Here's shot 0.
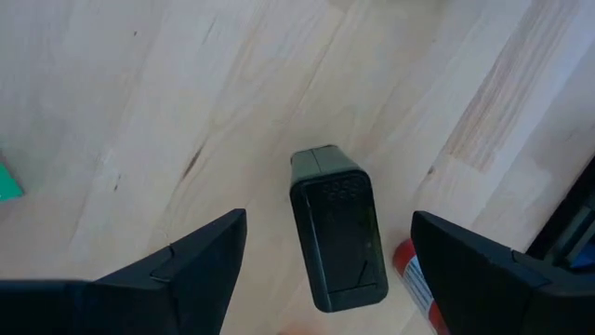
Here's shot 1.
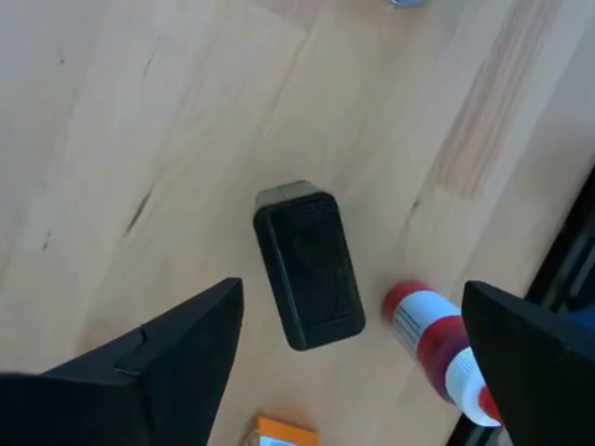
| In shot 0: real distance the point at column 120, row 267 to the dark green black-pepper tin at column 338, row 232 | 17.0 cm. |
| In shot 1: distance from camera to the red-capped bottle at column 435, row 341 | 17.1 cm. |
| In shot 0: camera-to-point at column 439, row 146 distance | 19.3 cm. |
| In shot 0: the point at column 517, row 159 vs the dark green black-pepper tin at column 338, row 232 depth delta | 8.1 cm. |
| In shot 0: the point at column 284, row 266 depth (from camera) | 20.7 cm. |
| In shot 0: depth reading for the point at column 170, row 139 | 18.8 cm. |
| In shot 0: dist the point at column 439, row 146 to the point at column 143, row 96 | 18.9 cm. |
